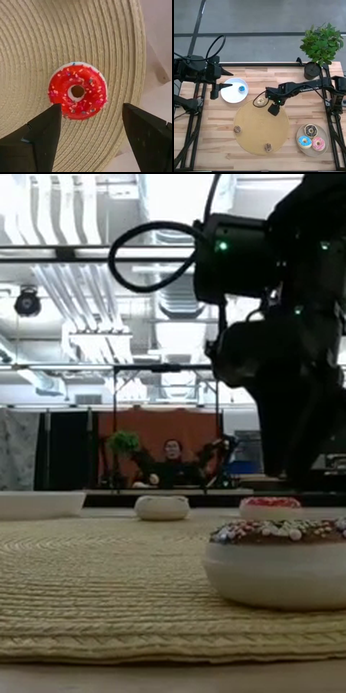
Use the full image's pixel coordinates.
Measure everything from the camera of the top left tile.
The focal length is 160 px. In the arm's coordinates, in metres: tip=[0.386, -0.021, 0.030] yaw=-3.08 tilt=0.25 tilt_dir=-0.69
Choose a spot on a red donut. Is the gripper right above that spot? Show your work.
Red donut: at (78, 92)
Going straight down, the gripper lands at: (96, 105)
Gap right in the picture ≈ -0.016 m
Gap up in the picture ≈ 0.009 m
Picture right, in the arm's axes = (cos(yaw), sin(yaw)) = (cos(-3.08), sin(-3.08)) = (-0.998, -0.062)
Picture up, in the arm's axes = (-sin(yaw), cos(yaw)) = (0.062, -0.998)
Move = gap right × picture right + gap up × picture up = -0.016 × (-0.998, -0.062) + 0.009 × (0.062, -0.998) = (0.017, -0.008) m
Goal = tip + move = (0.386, -0.021) + (0.017, -0.008) = (0.403, -0.029) m
Distance to move = √(0.017² + (-0.008)²) = 0.019 m
Lined up (within 0.02 m)? 0.019 < 0.02, so yes
